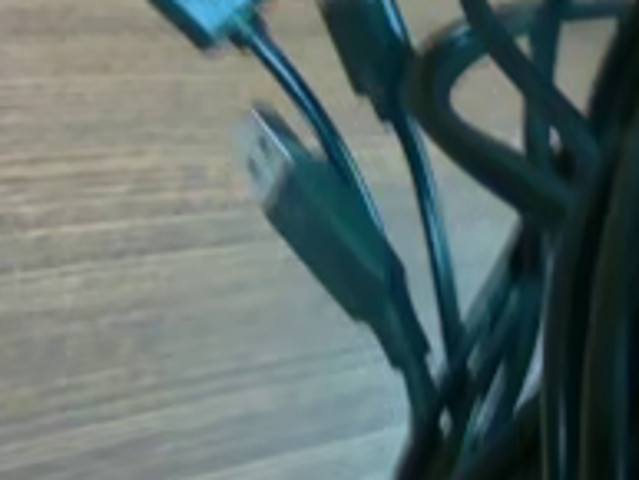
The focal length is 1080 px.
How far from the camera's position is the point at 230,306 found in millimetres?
337

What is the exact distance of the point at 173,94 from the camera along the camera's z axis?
345 millimetres

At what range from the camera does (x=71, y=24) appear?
33.7 cm

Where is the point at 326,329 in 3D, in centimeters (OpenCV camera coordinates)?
(0.4, 2.8, 34.7)

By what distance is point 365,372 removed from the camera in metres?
0.350

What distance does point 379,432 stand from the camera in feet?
1.137

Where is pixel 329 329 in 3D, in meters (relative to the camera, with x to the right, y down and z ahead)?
(0.005, 0.028, 0.348)

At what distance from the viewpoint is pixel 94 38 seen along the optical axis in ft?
1.112

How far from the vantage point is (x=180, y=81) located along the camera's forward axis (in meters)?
0.347

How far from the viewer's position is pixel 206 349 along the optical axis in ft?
1.086

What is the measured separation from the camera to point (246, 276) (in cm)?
34.1

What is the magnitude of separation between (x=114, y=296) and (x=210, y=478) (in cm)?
5.8

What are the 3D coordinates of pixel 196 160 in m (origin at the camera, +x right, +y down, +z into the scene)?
(-0.035, -0.024, 0.344)
